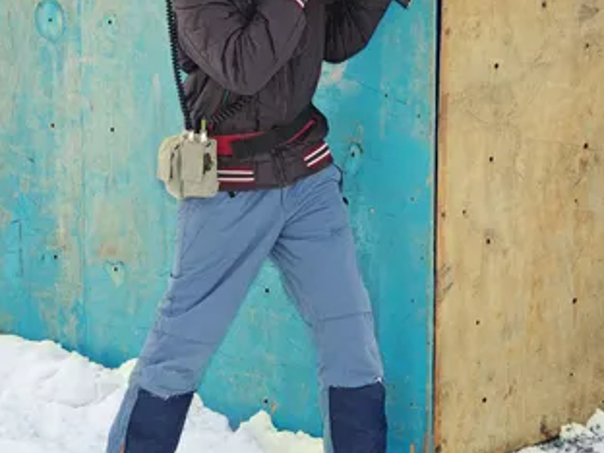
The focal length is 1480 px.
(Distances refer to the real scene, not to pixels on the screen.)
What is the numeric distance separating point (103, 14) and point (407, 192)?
122 centimetres

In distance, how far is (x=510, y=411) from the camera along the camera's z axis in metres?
4.40

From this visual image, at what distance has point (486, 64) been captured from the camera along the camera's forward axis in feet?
13.4

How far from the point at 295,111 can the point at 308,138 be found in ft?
0.31

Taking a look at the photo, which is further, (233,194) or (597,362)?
(597,362)

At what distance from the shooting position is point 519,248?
431 cm

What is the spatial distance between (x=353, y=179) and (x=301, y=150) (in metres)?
0.34

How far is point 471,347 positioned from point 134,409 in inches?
38.7

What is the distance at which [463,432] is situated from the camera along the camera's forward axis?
428 centimetres

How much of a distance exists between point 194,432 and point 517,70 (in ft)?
4.74

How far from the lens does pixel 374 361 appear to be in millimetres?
3975

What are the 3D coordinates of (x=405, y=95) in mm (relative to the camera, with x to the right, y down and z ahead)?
(282, -356, 4042)

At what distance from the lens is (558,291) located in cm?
445

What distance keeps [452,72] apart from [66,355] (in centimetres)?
175

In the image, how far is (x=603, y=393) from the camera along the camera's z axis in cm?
470

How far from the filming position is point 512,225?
168 inches

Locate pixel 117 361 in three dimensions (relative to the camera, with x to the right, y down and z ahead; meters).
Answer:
(-0.61, 0.44, 4.87)

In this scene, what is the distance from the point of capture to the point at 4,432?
14.8ft

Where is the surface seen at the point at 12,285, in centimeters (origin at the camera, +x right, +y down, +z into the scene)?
(-101, 21, 512)

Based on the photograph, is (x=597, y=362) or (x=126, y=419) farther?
(x=597, y=362)
